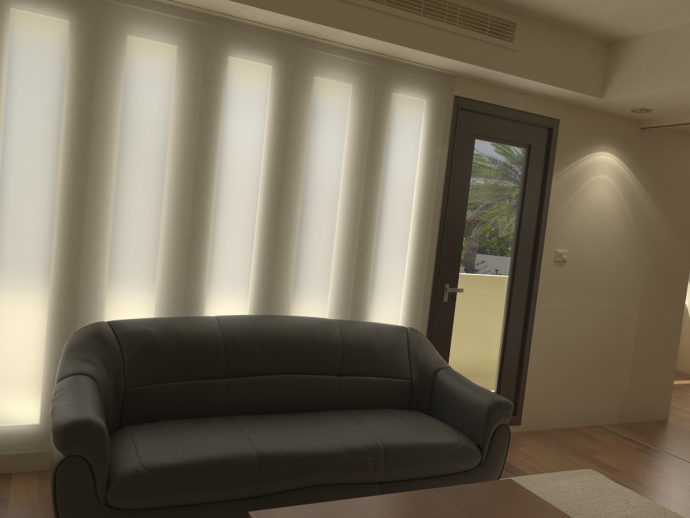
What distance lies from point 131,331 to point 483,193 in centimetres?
266

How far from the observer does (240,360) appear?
3.21 metres

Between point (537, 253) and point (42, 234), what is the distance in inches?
135

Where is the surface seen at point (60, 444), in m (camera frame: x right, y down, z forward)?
(-1.10, 0.72, 2.31)

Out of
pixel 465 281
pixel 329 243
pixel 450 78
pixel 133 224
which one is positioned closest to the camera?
pixel 133 224

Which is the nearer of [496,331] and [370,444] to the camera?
[370,444]

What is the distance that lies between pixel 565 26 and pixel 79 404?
3.77m

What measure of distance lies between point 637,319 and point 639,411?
0.86 metres

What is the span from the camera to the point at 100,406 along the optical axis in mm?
2586

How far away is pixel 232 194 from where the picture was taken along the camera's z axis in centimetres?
353

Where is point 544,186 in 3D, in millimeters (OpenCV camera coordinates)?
(1541, -559, 4608)

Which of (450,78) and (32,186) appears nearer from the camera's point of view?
(32,186)

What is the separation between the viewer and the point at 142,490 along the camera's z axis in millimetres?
2433

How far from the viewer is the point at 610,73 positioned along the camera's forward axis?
4.31 metres

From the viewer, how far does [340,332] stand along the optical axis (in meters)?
3.56

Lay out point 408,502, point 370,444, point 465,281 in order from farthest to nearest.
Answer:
point 465,281 → point 370,444 → point 408,502

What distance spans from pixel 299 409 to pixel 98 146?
1.81 metres

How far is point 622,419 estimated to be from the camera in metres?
5.29

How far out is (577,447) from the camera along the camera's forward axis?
4.53 m

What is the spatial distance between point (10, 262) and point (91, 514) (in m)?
1.41

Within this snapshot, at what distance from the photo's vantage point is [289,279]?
12.3 feet

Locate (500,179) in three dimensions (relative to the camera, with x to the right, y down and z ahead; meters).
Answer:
(1.17, -0.60, 4.48)

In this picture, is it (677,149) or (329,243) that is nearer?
(329,243)
